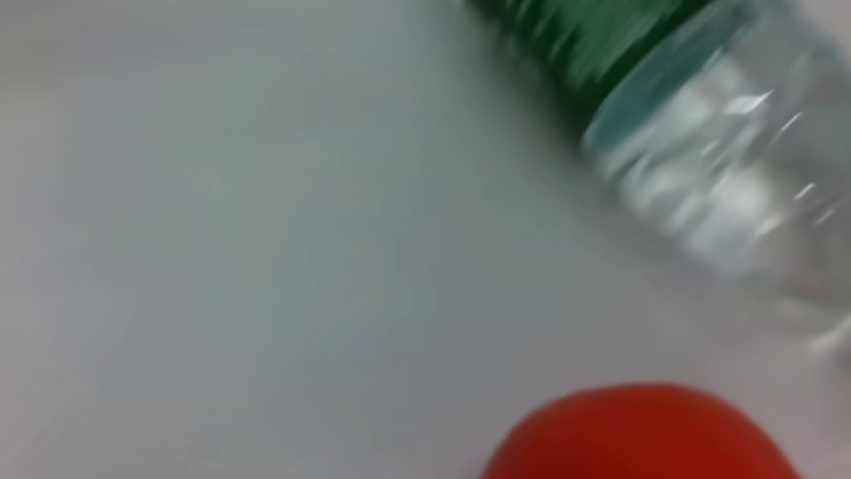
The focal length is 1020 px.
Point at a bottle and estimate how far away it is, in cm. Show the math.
Pixel: (735, 127)
Edge pixels: (617, 188), (805, 20)
Size in pixels = sqrt((805 - 617)^2 + (188 - 20)^2) = 252 px
Actual size ≈ 5.8 cm
Distance from the camera = focal length * actual size / size in pixels = 1020 * 5.8 / 252 = 23.5 cm
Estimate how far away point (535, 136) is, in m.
0.285
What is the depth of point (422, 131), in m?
0.285
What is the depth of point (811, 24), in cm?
24.0
